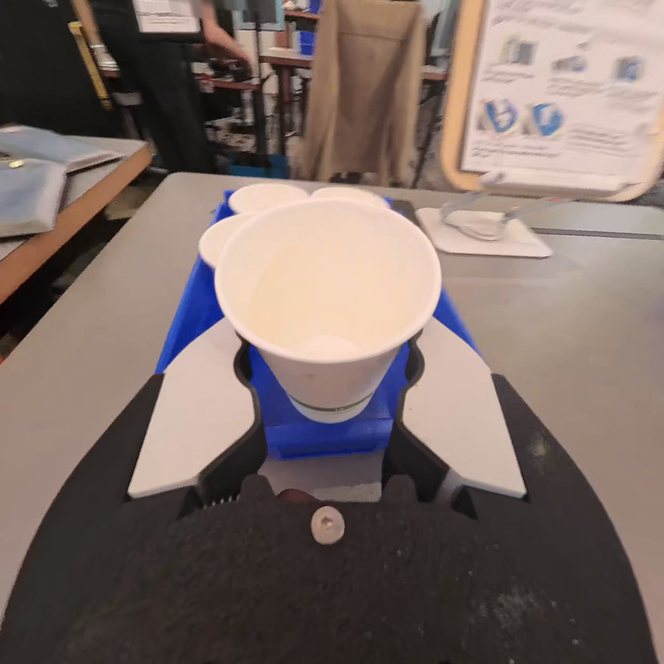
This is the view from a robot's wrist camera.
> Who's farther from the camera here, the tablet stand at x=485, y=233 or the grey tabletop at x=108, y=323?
Probably the tablet stand.
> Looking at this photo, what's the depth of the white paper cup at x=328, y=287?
Estimated at 157 mm.
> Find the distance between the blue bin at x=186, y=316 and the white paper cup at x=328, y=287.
I'd say 116 mm.
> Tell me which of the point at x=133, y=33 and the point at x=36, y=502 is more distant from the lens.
Looks like the point at x=133, y=33.
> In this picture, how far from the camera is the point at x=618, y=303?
It's roughly 432 mm from the lens.
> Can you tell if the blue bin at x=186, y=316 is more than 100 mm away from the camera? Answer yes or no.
yes
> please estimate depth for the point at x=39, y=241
Approximately 338 mm.
